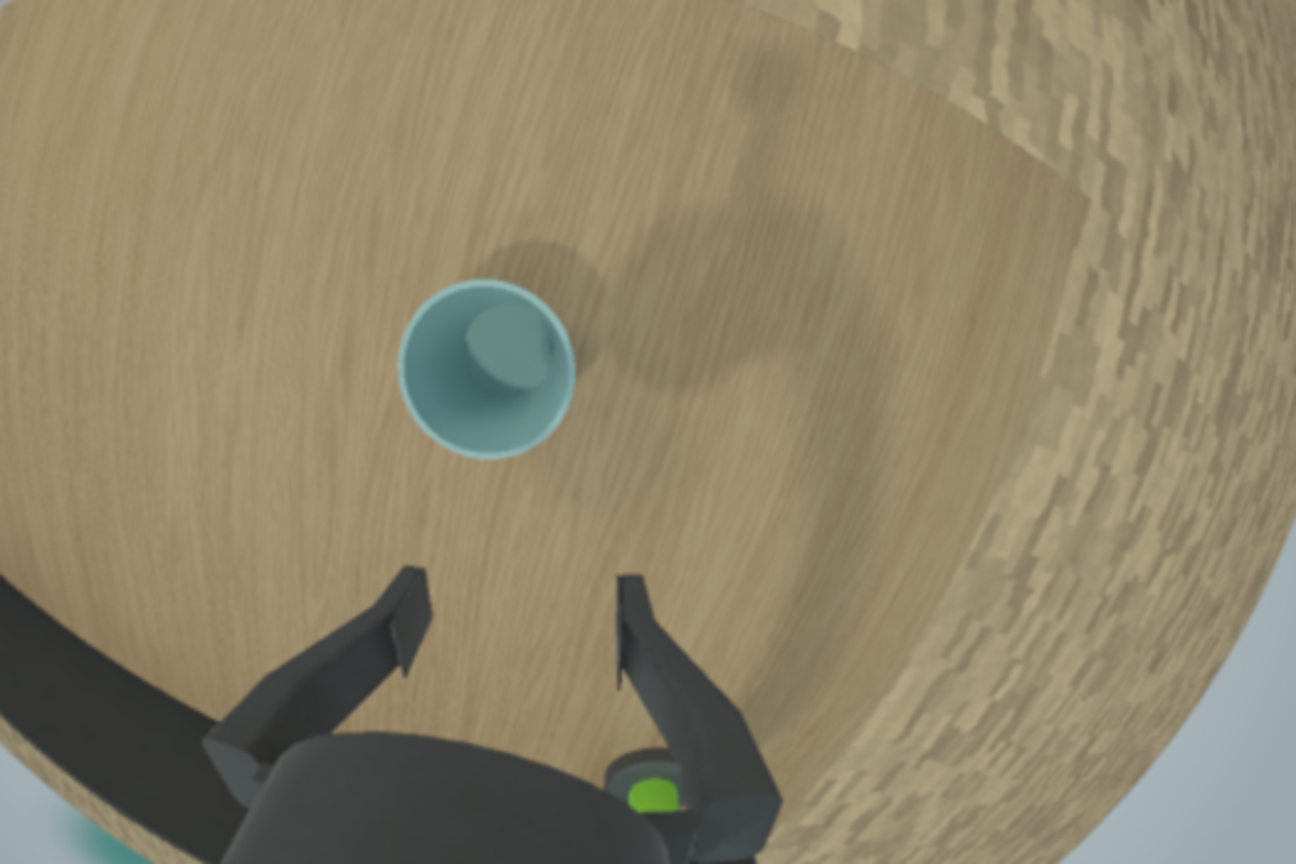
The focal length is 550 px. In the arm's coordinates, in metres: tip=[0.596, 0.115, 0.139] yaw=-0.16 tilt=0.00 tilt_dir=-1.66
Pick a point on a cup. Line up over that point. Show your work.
Cup: at (487, 369)
Where the gripper would land: (561, 433)
Error right in the image ≈ -0.044 m
Error up in the image ≈ 0.042 m
Image right, in the arm's axes = (cos(yaw), sin(yaw)) = (cos(-0.16), sin(-0.16)) = (0.987, -0.159)
Image up, in the arm's axes = (-sin(yaw), cos(yaw)) = (0.159, 0.987)
Move = error right × image right + error up × image up = -0.044 × (0.987, -0.159) + 0.042 × (0.159, 0.987) = (-0.037, 0.048) m
Target = tip + move = (0.596, 0.115) + (-0.037, 0.048) = (0.559, 0.163) m
Distance to move = √((-0.037)² + 0.048²) = 0.061 m
Lined up before the move (within 0.02 m)? 0.061 ≥ 0.02, so no
